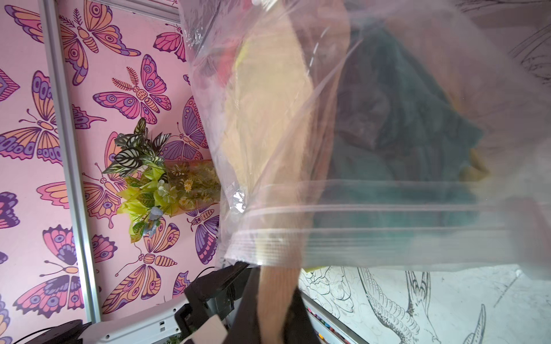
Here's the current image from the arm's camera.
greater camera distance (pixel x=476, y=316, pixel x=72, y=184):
Pixel x=72, y=184
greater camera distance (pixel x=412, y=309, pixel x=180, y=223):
Pixel x=180, y=223
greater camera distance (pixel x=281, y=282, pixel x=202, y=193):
Pixel x=202, y=193
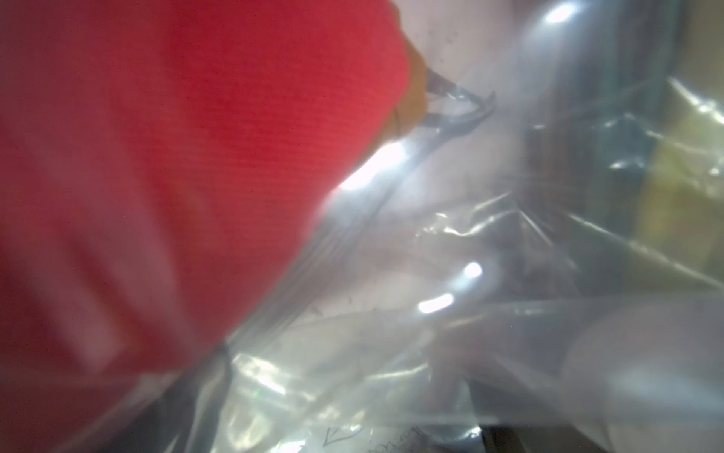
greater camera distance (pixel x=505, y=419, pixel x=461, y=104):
Pixel x=461, y=104
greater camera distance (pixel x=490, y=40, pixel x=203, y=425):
Pixel x=490, y=40
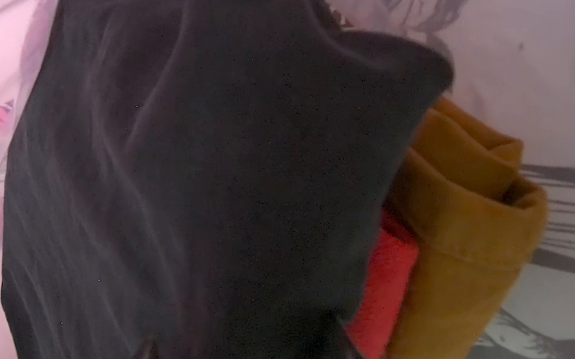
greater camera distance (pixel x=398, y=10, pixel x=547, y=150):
Pixel x=398, y=10
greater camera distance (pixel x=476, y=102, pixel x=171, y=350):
Pixel x=476, y=102
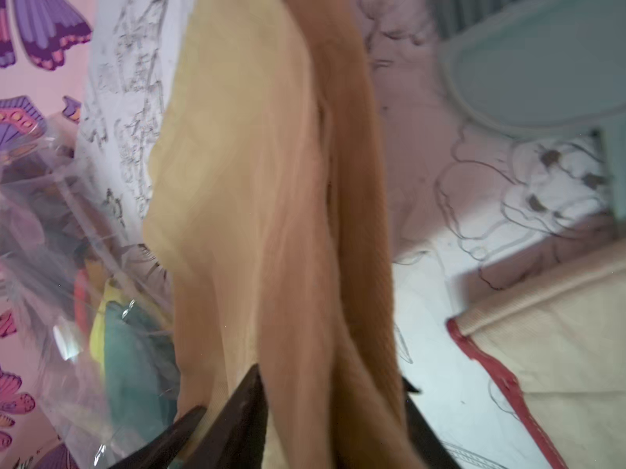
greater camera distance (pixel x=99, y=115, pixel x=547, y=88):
Pixel x=99, y=115
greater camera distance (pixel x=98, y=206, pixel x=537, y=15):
Pixel x=98, y=206
